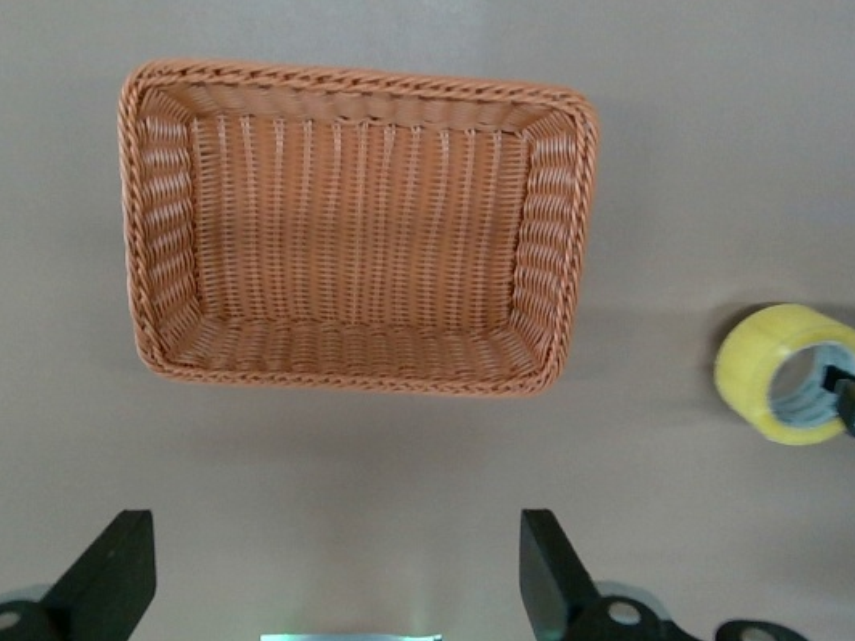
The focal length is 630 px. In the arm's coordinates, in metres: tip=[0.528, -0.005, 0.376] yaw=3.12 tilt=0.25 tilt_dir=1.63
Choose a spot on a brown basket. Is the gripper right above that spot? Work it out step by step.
Brown basket: pixel (357, 224)
Spot straight below the gripper: (354, 215)
Offset right in the image ≈ 0.002 m
Offset up in the image ≈ -0.007 m
Image right, in the arm's axes = (cos(yaw), sin(yaw)) = (cos(3.12), sin(3.12)) = (-1.000, 0.022)
Image up, in the arm's axes = (-sin(yaw), cos(yaw)) = (-0.022, -1.000)
Move = offset right * image right + offset up * image up = 0.002 * (-1.000, 0.022) + (-0.007) * (-0.022, -1.000) = (-0.002, 0.007) m
Goal = tip + move = (0.528, -0.005) + (-0.002, 0.007) = (0.526, 0.002) m
Distance to move = sqrt((-0.002)^2 + 0.007^2) = 0.007 m
Lined up (within 0.02 m)? 0.007 < 0.02, so yes
